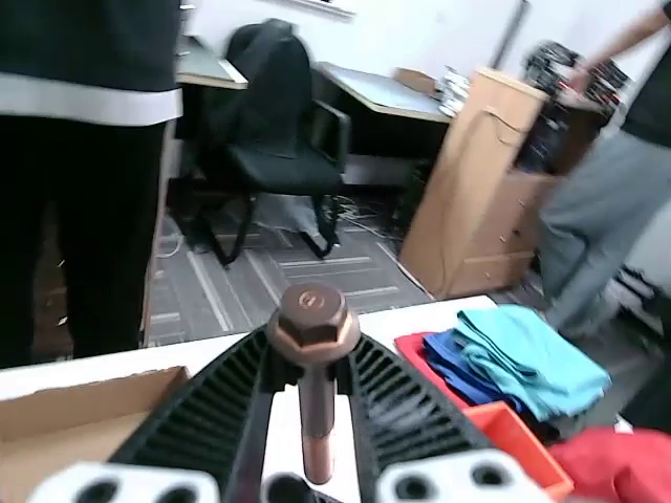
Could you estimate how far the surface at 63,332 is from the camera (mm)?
1240
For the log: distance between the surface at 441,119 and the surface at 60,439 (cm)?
173.0
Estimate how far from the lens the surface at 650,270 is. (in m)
2.285
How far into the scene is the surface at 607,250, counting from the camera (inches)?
63.3
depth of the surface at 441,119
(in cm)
185.8
